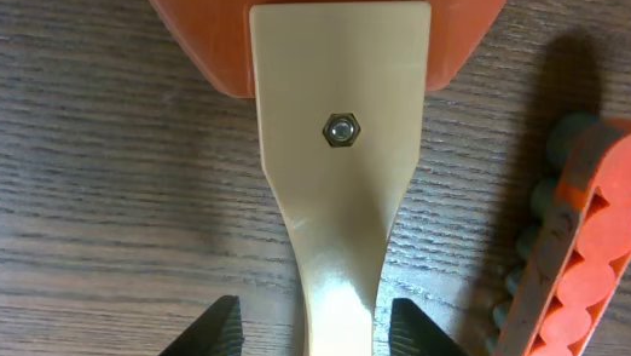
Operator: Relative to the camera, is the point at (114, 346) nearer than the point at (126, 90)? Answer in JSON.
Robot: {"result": false}
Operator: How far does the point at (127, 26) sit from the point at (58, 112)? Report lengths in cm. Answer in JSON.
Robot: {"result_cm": 2.7}
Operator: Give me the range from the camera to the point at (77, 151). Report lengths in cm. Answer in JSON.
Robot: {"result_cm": 9.5}
